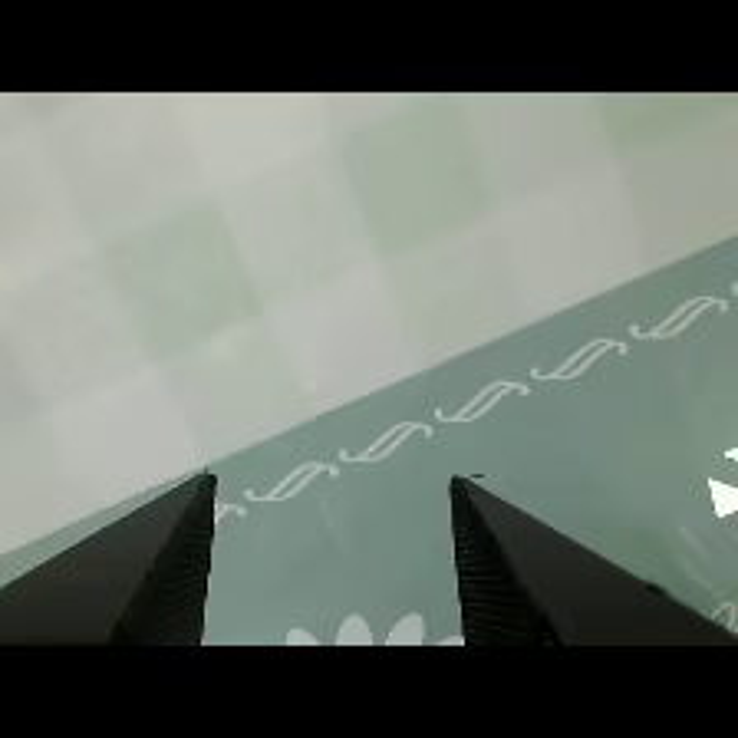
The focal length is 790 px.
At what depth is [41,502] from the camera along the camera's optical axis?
267 millimetres

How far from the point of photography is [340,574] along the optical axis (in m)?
0.282

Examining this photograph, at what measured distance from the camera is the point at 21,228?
0.782ft

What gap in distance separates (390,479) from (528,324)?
2.76 inches

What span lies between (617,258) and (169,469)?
16.2cm

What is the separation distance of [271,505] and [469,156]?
0.132 m

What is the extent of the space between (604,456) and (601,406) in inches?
0.73

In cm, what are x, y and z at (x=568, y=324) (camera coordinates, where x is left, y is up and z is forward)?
(-7.4, 1.9, 26.0)

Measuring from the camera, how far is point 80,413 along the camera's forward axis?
0.847ft

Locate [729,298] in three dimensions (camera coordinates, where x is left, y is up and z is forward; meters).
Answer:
(-0.127, 0.028, 0.260)

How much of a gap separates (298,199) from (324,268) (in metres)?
0.023

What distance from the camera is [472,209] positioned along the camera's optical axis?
0.245 meters

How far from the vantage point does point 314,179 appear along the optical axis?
239 millimetres

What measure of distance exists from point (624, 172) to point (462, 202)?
0.166ft

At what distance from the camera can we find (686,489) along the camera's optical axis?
28.1 centimetres

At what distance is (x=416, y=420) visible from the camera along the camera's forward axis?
26.7 cm

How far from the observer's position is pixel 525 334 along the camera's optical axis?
0.260 metres

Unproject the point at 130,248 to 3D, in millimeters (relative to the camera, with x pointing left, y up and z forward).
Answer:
(65, 41, 242)
